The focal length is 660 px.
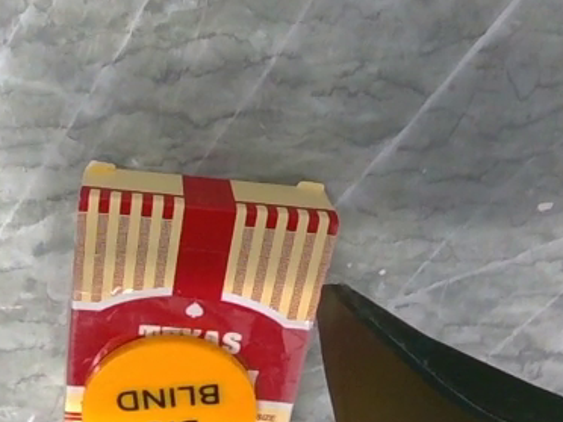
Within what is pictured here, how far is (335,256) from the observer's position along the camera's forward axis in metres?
0.20

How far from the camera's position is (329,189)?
7.35 inches

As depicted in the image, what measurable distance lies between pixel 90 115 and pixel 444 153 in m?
0.10

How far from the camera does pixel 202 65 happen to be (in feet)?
0.54

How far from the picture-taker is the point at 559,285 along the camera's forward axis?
0.700 feet

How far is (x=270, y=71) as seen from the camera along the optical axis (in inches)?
6.67

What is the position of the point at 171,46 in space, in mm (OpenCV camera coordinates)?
(-28, -41, 162)

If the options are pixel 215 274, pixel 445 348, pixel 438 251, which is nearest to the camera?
pixel 445 348

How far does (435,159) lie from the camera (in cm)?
18.8

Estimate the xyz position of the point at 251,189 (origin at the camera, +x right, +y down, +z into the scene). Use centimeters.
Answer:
(-0.8, -0.6, 17.4)

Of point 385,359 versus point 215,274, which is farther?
point 215,274

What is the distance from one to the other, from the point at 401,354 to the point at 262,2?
96 millimetres

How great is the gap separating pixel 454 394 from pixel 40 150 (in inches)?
4.84

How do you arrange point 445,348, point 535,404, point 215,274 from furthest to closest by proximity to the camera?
1. point 215,274
2. point 445,348
3. point 535,404

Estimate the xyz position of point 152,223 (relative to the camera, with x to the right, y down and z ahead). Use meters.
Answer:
(-0.032, 0.003, 0.158)

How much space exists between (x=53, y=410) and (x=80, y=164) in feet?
0.29

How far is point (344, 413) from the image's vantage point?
13.2cm

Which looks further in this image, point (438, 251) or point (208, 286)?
point (438, 251)

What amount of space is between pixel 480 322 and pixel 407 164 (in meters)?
0.06

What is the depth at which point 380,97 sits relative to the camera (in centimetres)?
17.8

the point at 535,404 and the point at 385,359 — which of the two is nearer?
the point at 535,404

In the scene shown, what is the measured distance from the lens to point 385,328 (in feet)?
0.38

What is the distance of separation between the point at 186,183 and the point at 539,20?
0.319 feet
